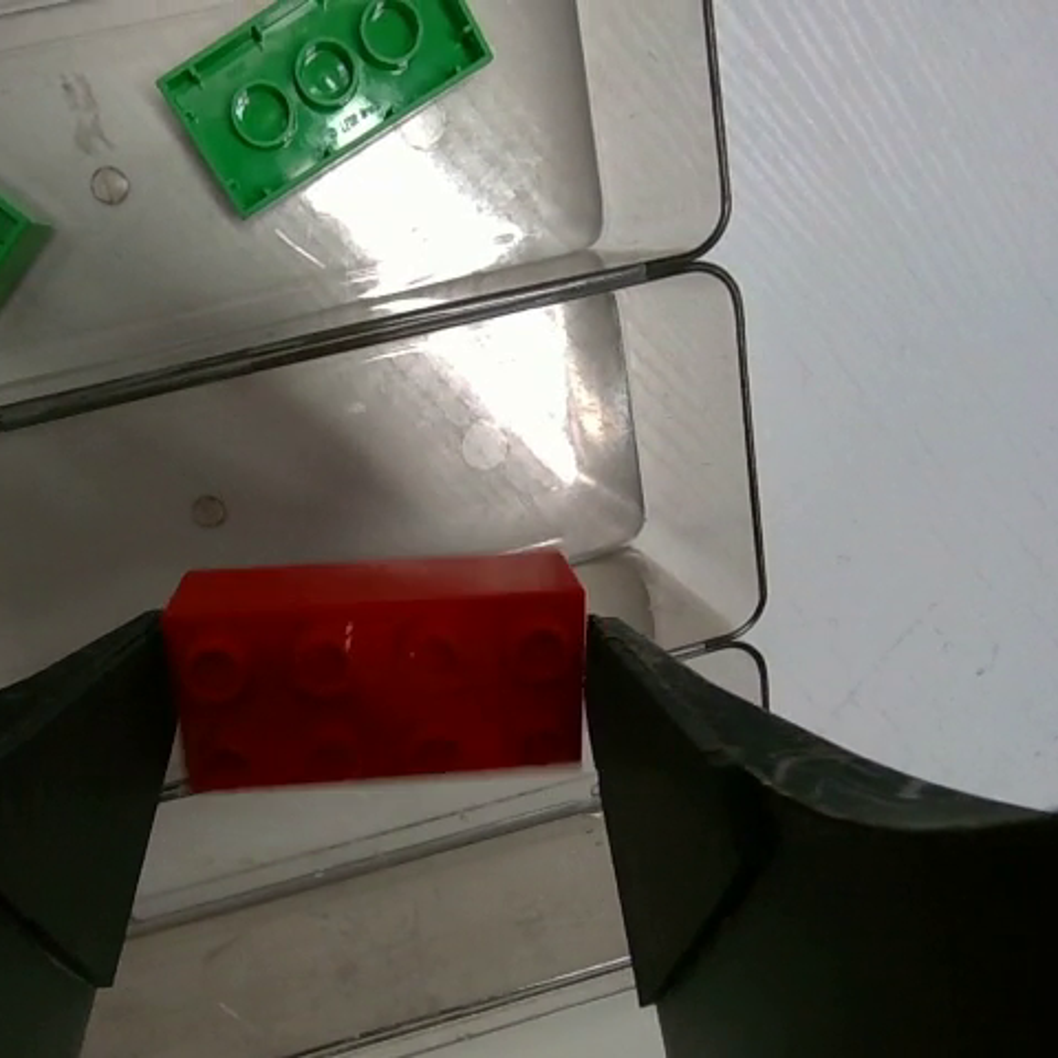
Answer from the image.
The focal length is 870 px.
Input: Which direction, left or right, would a camera pan that heads away from the green brick at column 311, row 78?
Output: right
Input: Suppose the green brick at column 311, row 78 and a cup placed at the exact middle of the image trade positions. Which way does the green brick at column 311, row 78 travel, right or left?
Output: right
